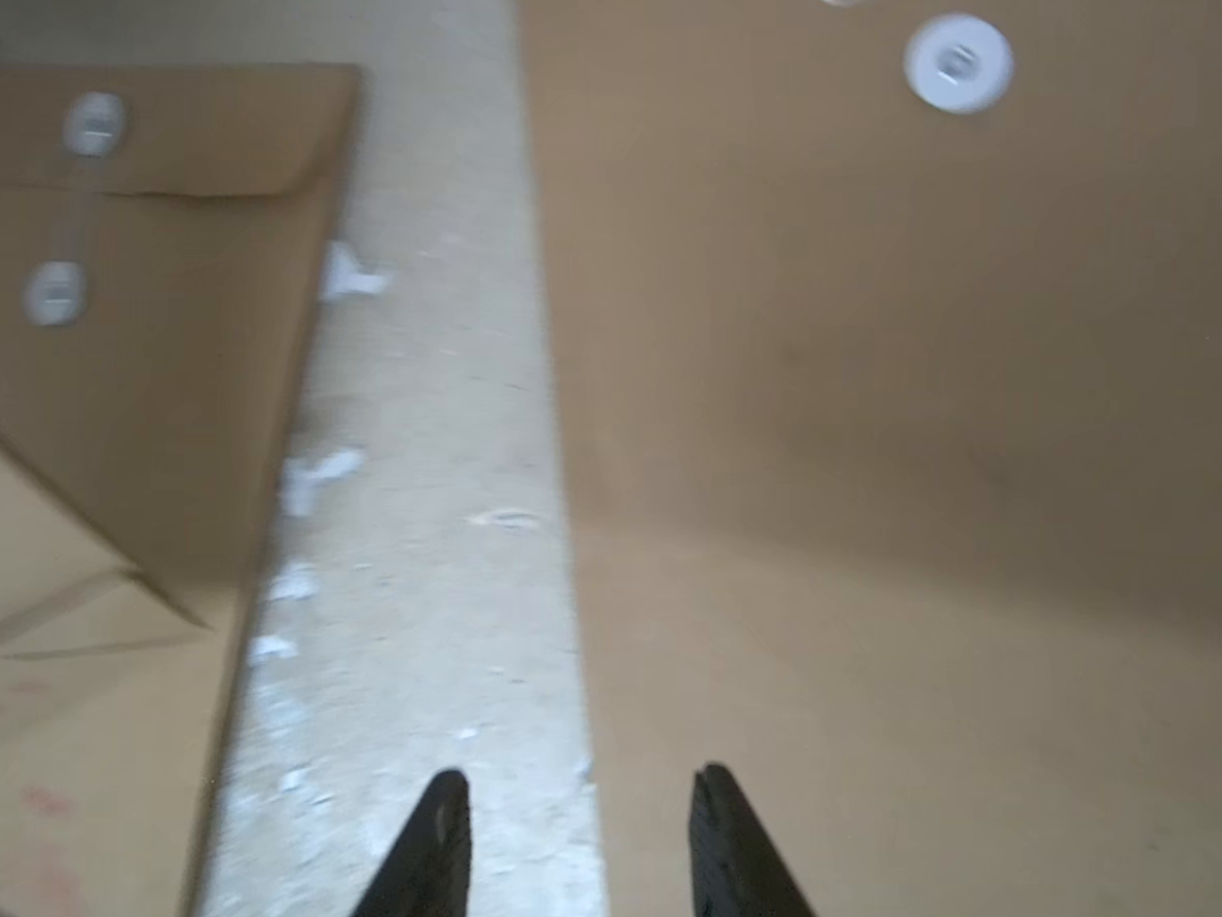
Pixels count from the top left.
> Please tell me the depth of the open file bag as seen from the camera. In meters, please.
0.167 m.
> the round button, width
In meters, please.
0.027 m.
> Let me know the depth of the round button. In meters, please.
0.185 m.
